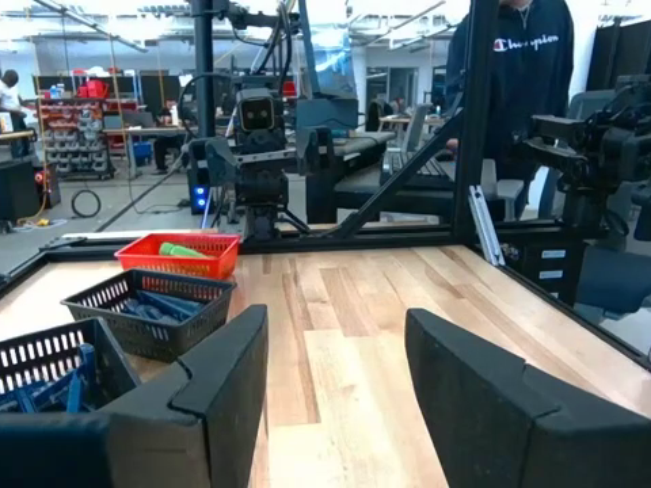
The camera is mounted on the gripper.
The camera is separated from the spot at (x=148, y=258) by 0.68 m.
distance from the spot at (x=379, y=35) to the spot at (x=155, y=115) is roughly 1.98 m
The scene depth at the spot at (x=341, y=369) is 0.49 m.
The depth of the spot at (x=14, y=190) is 3.22 m.
In the comparison between the spot at (x=95, y=73) and the spot at (x=356, y=393), the closer to the camera is the spot at (x=356, y=393).
From where the picture was taken, the spot at (x=379, y=35) is about 3.48 m away.
